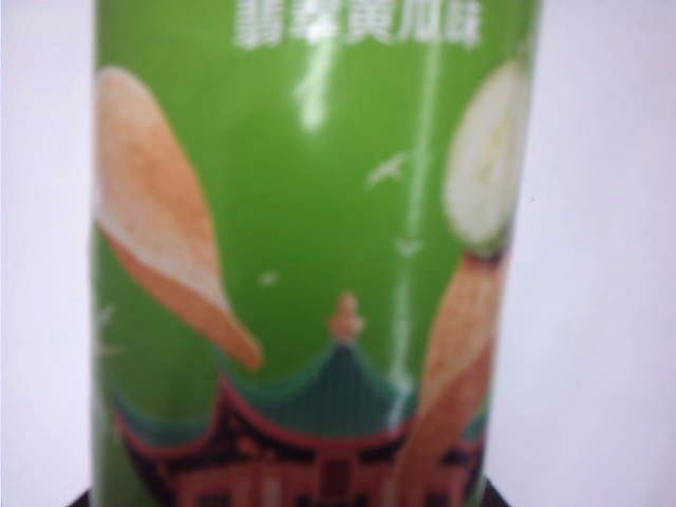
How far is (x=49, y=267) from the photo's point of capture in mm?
208

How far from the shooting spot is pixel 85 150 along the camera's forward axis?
0.690 ft

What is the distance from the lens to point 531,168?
20.6 centimetres

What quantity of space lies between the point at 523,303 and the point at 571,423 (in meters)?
0.053

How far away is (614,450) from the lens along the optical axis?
20.1 centimetres

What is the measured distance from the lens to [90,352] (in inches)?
8.07

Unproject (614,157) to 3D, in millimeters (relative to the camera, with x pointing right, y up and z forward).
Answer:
(114, 41, 206)

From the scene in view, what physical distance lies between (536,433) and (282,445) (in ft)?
0.615

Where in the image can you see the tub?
[317, 264]

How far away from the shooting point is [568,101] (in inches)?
8.16

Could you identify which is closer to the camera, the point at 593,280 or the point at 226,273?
the point at 226,273

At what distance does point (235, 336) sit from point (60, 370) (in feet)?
0.656

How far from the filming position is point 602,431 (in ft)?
0.660

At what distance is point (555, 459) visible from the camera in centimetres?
20.1

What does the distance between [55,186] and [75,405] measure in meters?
0.094

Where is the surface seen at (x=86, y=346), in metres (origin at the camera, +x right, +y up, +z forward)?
(-0.111, -0.039, 0.205)

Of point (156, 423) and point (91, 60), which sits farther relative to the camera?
point (91, 60)

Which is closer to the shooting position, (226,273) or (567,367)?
(226,273)
